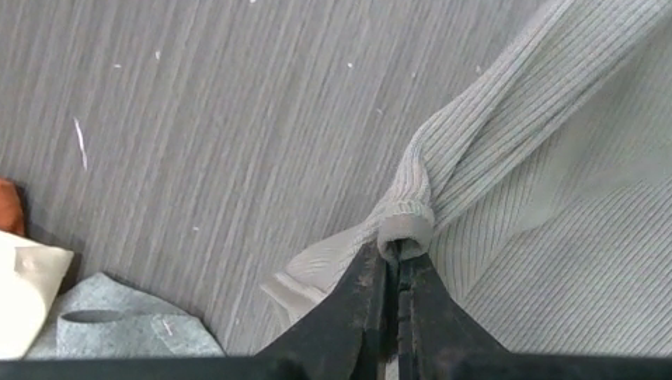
(1) I need to know which of the surface at (202, 118) and the surface at (522, 52) is farther from the camera. Reply in plain English.
Solution: Probably the surface at (202, 118).
(2) Please report the distance between the lens and the surface at (244, 72). Reply in plain English.
Solution: Roughly 24.9 cm from the viewpoint.
(3) Find the distance between the surface at (14, 145) and the camera. Reply in plain English.
Solution: Roughly 32.4 cm.
(4) What's the length of the vector from the surface at (508, 77) to the surface at (441, 163)? Reply in plain English.
Solution: Looks like 2.3 cm.
